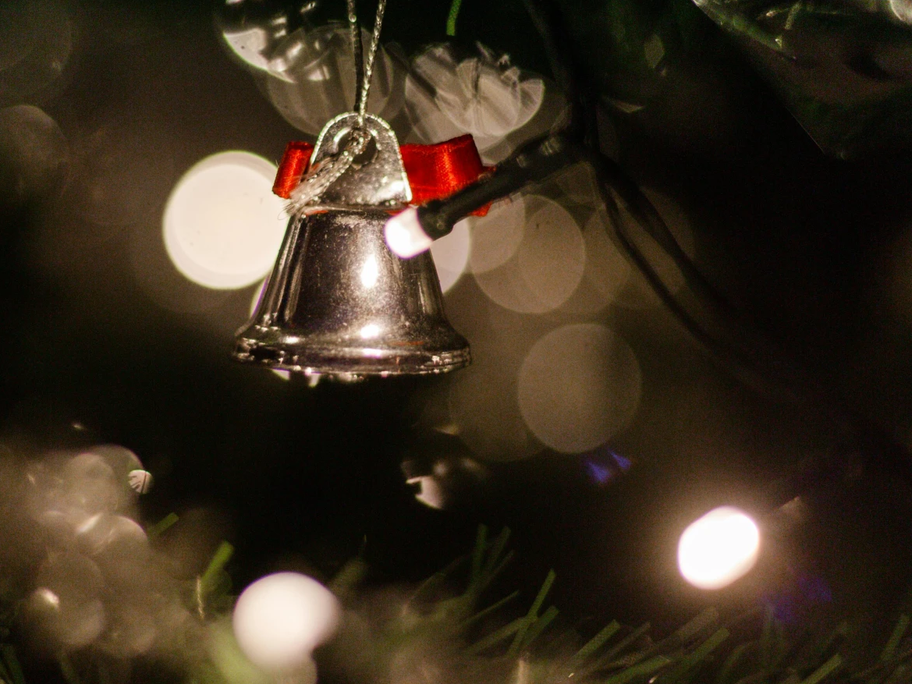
The physical width of the red satin ribbon @ 417,162 comes out to 0.6 centimetres.
The red satin ribbon @ 417,162 lies at roughly 15.7 centimetres from the camera.
In real life, the silver metal bell @ 351,272 is about 3.0 centimetres long.
A ruler laid along the red satin ribbon @ 417,162 would read about 2.4 centimetres.
The straight-line distance between the red satin ribbon @ 417,162 and the silver metal bell @ 351,272 is 1.5 centimetres.
